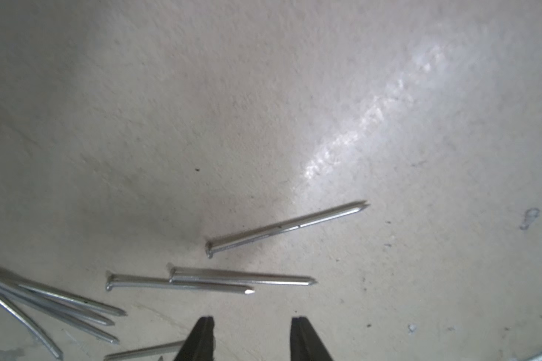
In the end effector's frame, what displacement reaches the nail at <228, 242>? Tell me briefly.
Approximately 14 mm left, 15 mm up and 32 mm forward.
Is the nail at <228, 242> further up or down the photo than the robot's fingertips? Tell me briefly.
In the photo, the nail at <228, 242> appears further up.
